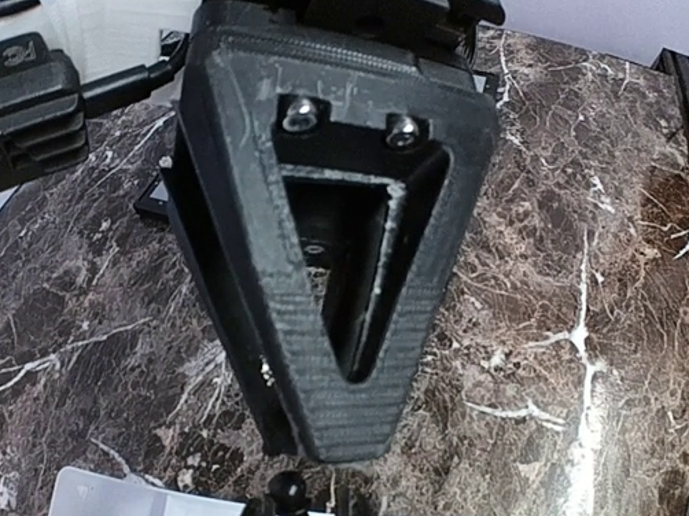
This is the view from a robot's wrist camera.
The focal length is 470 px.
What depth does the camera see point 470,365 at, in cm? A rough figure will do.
About 31cm.
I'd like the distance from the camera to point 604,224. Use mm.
I'd estimate 365mm.
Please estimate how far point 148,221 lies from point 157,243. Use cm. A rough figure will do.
About 3cm apart.
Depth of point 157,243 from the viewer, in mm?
Approximately 390mm.
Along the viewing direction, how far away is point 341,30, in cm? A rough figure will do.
9cm from the camera.
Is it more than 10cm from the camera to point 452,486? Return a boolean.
true
